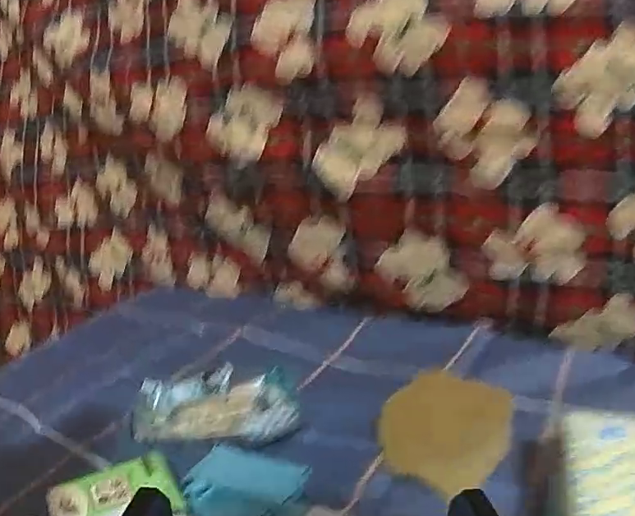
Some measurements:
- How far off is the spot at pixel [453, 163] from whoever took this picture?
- 37.4 cm.
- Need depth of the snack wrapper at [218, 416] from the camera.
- 27.5 cm.
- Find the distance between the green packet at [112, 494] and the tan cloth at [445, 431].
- 17.1 cm.
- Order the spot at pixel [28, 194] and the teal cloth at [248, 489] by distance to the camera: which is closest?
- The teal cloth at [248, 489].
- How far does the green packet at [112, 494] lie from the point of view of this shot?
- 21.4 cm.
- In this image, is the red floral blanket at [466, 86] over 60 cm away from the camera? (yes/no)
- No.
